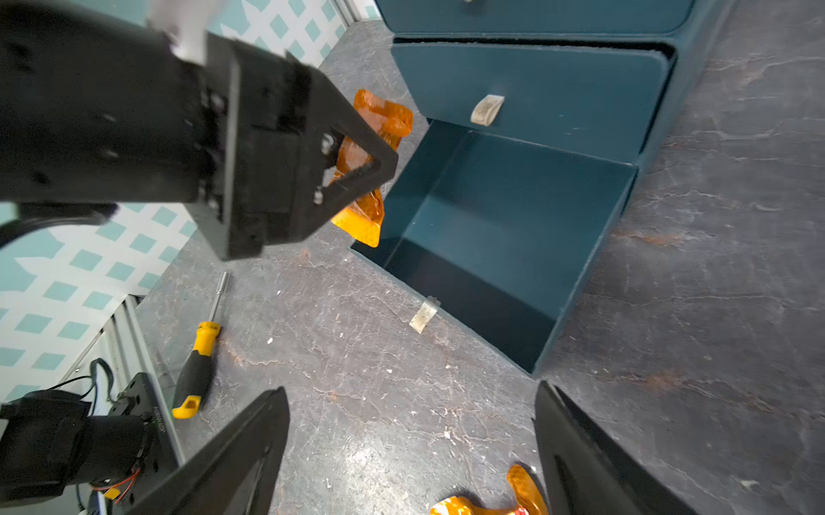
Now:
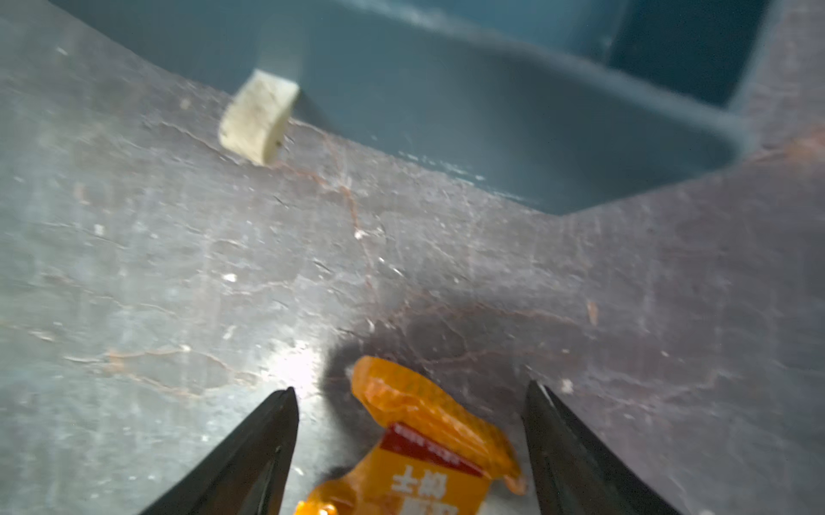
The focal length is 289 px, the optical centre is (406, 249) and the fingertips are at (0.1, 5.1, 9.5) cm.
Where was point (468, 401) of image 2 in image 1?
[485, 463]
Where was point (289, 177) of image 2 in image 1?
[423, 333]
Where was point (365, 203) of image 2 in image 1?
[452, 353]
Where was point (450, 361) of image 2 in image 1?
[479, 439]
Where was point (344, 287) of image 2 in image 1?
[437, 389]
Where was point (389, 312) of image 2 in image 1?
[455, 407]
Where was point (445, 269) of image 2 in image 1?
[483, 393]
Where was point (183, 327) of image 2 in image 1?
[365, 388]
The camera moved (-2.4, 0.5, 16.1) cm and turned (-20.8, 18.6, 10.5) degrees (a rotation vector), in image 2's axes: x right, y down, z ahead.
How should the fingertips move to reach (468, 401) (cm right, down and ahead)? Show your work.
Match in image 1: (485, 463)
Lens distortion: small, but non-square pixels can throw off triangulation
Estimated depth: about 10.3 cm
Right of the camera: about 2.2 cm
Down from the camera: about 5.1 cm
From the fingertips = (right, down, depth) - fingertips = (2.2, 5.1, 10.3) - (0.1, 5.1, 9.5) = (2.1, 0.0, 0.8) cm
Between the fingers? maybe
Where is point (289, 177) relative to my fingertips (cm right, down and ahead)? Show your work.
Match in image 1: (423, 333)
Lens distortion: small, but non-square pixels can throw off triangulation
Estimated depth: about 11.8 cm
Right of the camera: about -4.7 cm
Down from the camera: about -2.8 cm
From the fingertips = (right, down, depth) - fingertips = (-4.7, -2.8, 11.8) - (0.1, 5.1, 9.5) = (-4.8, -7.9, 2.3) cm
Between the fingers? no
